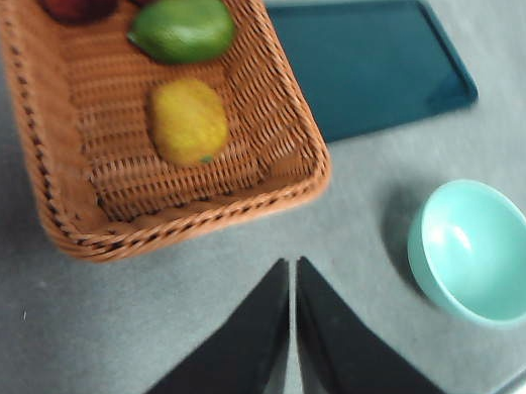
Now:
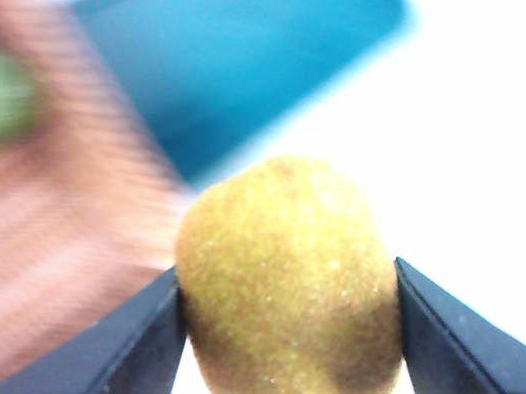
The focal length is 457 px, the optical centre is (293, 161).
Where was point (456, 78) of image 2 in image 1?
[500, 147]
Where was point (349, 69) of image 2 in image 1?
[425, 112]
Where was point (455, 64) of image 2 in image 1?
[500, 138]
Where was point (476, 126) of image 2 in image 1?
[510, 184]
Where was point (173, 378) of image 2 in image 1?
on the gripper
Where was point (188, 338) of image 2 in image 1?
on the gripper
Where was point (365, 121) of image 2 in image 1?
[431, 150]
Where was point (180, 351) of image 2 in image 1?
on the gripper
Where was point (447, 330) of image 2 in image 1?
on the gripper
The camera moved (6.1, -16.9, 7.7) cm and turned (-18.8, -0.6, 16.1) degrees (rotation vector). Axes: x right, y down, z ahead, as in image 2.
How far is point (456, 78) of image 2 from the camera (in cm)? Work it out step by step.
Same point in image 1: (500, 147)
Lens distortion: small
With the camera's turn undone = (500, 147) rotated by (18.8, 0.6, -16.1) degrees = (489, -74)
Shift in y = -74 − 78 = -152 px
Pixels from centre = -74 − 161 = -235 px
Depth = (focal length × move down − pixels from centre × move ahead) ÷ shift = (457 × (-16.9) − (-235) × 7.7) ÷ (-152) = (-7723.3 − (-1809.5)) ÷ (-152) = -5913.8 ÷ (-152) = 38.9 cm
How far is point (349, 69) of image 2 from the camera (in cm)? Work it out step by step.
Same point in image 1: (425, 112)
Lens distortion: small
With the camera's turn undone = (425, 112) rotated by (18.8, 0.6, -16.1) degrees = (402, -91)
Shift in y = -91 − 69 = -160 px
Pixels from centre = -91 − 161 = -252 px
Depth = (focal length × move down − pixels from centre × move ahead) ÷ shift = (457 × (-16.9) − (-252) × 7.7) ÷ (-160) = (-7723.3 − (-1940.4)) ÷ (-160) = -5782.9 ÷ (-160) = 36.1 cm
